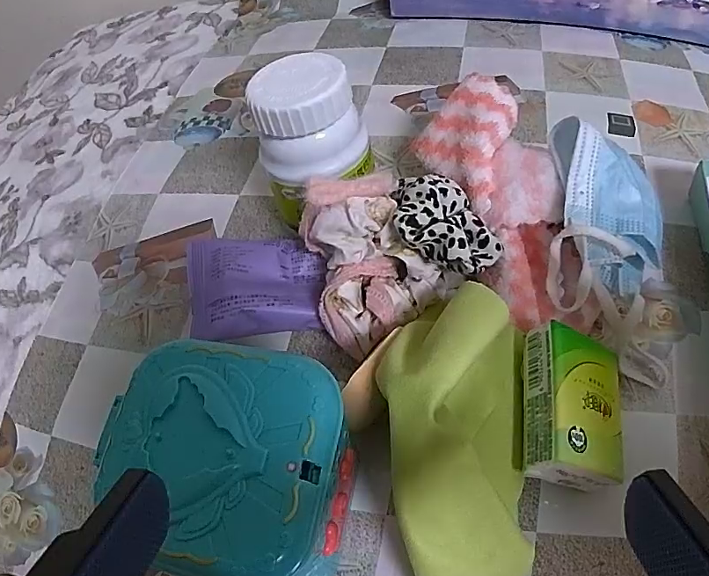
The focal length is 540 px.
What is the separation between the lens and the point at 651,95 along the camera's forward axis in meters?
0.353

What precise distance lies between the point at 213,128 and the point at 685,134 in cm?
35.9

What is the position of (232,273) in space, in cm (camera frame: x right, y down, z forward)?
(-6.2, -0.7, 27.1)

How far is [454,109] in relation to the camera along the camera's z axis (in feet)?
0.949

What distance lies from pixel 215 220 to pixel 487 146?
0.590 ft

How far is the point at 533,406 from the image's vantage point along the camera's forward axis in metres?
0.205

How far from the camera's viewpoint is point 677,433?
0.216 metres

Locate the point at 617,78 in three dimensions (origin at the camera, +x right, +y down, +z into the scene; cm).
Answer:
(20.4, -17.0, 36.9)

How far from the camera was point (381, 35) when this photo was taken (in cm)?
45.3

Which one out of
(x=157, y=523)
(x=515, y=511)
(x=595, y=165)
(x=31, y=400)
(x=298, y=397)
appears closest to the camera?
(x=157, y=523)

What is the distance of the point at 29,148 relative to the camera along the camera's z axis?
18.41 inches

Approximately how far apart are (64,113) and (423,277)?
447 mm

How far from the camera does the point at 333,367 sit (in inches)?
10.66

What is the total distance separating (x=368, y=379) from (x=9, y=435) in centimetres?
23.8

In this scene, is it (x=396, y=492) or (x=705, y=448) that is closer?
(x=396, y=492)

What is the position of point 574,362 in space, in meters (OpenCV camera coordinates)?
(0.091, 0.030, 0.208)

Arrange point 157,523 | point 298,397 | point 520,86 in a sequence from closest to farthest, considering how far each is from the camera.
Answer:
point 157,523 → point 298,397 → point 520,86

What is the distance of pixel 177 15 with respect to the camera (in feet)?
1.888

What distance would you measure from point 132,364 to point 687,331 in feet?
1.010

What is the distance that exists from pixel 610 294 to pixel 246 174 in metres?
0.251

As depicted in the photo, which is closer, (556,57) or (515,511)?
(515,511)

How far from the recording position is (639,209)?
0.784 ft

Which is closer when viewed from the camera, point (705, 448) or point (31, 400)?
point (705, 448)
